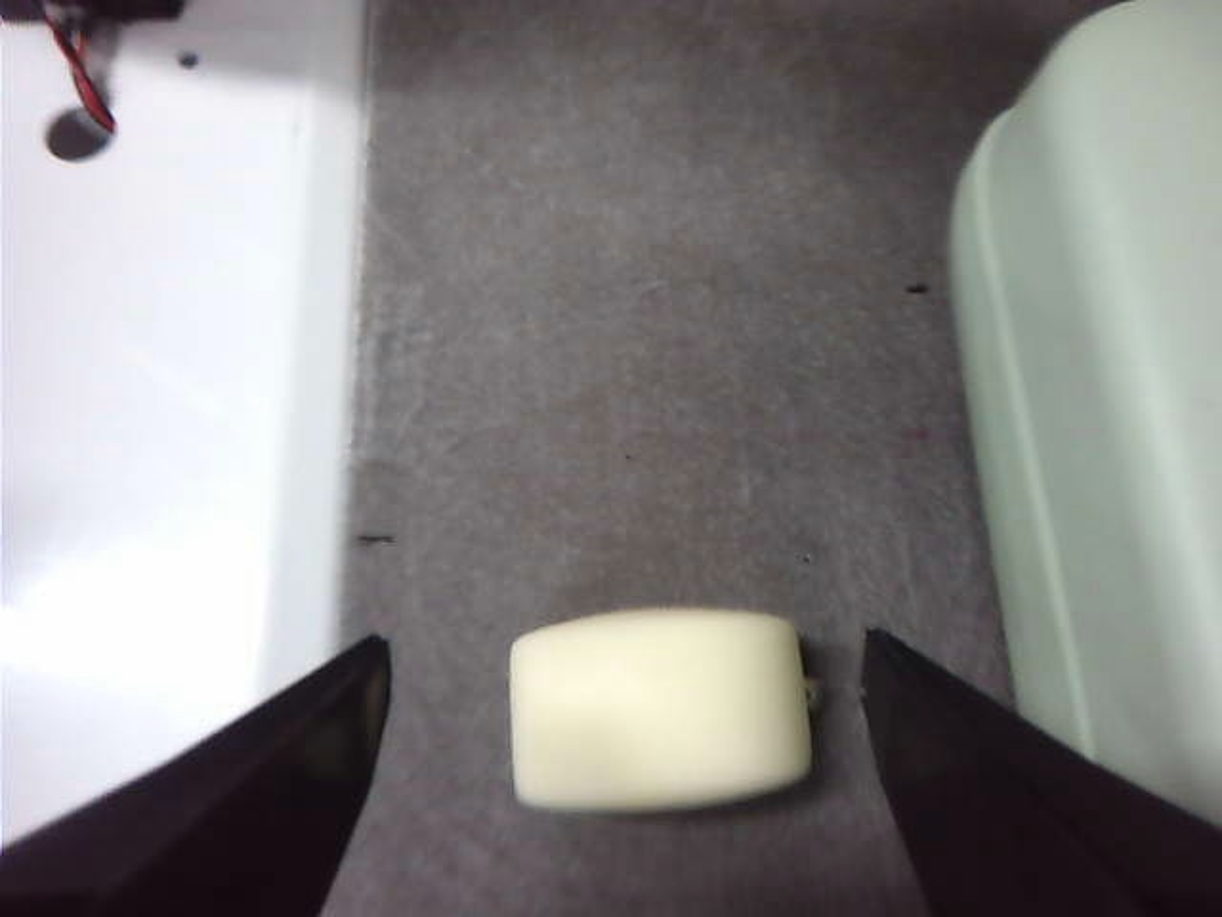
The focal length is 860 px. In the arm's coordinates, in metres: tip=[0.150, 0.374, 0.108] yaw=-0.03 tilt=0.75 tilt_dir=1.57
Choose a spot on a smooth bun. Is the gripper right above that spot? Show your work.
Smooth bun: at (659, 709)
Going straight down, the gripper lands at: (634, 695)
Error right in the picture ≈ 0.005 m
Error up in the picture ≈ -0.003 m
Picture right, in the arm's axes = (cos(yaw), sin(yaw)) = (cos(-0.03), sin(-0.03)) = (1.000, -0.030)
Picture up, in the arm's axes = (-sin(yaw), cos(yaw)) = (0.030, 1.000)
Move = error right × picture right + error up × picture up = 0.005 × (1.000, -0.030) + (-0.003) × (0.030, 1.000) = (0.005, -0.003) m
Goal = tip + move = (0.150, 0.374) + (0.005, -0.003) = (0.155, 0.371) m
Length of the move = √(0.005² + (-0.003)²) = 0.006 m
Lined up (within 0.02 m)? 0.006 < 0.02, so yes
